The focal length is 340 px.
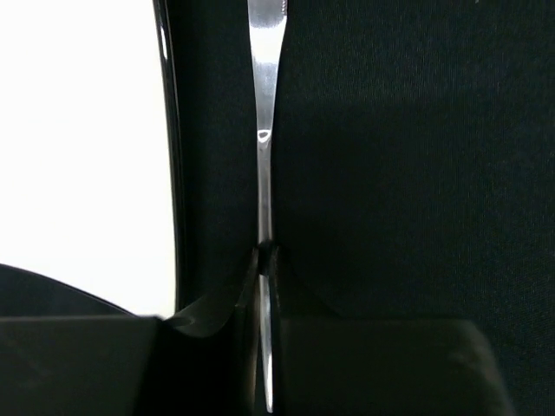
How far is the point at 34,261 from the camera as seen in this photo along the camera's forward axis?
0.217 metres

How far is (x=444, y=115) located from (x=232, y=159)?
8.3cm

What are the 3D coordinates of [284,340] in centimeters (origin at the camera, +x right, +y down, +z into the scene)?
(0.0, 1.2, 3.3)

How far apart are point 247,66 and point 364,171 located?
0.202ft

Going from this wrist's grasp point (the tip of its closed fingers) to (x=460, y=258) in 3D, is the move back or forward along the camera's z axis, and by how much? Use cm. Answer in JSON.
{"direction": "back", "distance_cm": 2.8}

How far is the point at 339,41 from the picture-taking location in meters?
0.121

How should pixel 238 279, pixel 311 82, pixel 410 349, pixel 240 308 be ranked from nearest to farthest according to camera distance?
pixel 410 349 → pixel 240 308 → pixel 238 279 → pixel 311 82

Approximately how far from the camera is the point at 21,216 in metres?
0.216

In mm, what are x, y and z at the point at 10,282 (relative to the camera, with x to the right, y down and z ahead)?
(-198, 53, 250)

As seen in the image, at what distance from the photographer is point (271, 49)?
126 mm

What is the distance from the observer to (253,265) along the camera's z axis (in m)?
0.118

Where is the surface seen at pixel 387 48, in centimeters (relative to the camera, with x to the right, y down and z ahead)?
(3.7, -5.5, 11.5)

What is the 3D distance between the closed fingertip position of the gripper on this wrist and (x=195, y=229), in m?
0.036

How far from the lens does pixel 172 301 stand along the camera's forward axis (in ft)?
0.527

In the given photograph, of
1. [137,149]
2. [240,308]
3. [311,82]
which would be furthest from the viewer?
[137,149]

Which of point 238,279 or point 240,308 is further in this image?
point 238,279

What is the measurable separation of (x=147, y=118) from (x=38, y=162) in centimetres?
10.0

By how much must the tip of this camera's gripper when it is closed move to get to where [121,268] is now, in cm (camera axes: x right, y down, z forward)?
(-7.6, 1.0, 2.6)

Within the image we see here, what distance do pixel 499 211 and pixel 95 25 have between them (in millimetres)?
169

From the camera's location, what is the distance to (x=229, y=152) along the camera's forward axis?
14.7cm

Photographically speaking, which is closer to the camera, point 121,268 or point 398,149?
point 398,149

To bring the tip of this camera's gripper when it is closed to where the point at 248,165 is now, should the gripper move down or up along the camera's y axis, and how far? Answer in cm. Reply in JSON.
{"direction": "up", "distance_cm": 3.9}

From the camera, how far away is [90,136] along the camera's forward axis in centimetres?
16.3

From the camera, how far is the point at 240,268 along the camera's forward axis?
0.117m

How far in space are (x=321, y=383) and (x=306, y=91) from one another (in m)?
0.116

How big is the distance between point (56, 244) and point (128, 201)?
7.9cm

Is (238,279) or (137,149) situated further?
(137,149)
